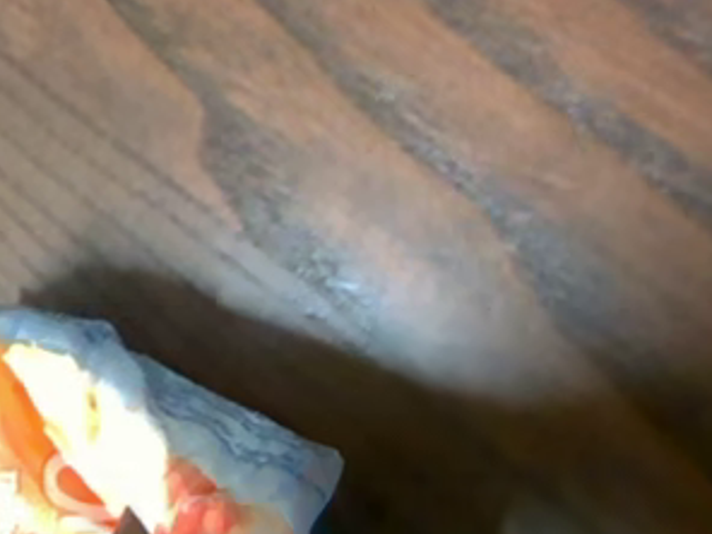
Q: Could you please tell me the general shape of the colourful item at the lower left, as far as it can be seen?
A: Roughly rectangular
Q: What distance is the packet located at <15, 487> from the camera at? Answer in a sentence.
A: The packet located at <15, 487> appears at a camera distance of 9.4 centimetres.
Q: Does the camera see the surface at <133, 280> at a greater distance than the surface at <698, 465>? (Y/N)
A: Y
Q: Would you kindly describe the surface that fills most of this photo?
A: It is a brown surface with a dark, streaky wood-grain pattern.
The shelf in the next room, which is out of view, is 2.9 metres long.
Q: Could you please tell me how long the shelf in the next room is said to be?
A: The shelf in the next room is said to be 2.9 metres long.
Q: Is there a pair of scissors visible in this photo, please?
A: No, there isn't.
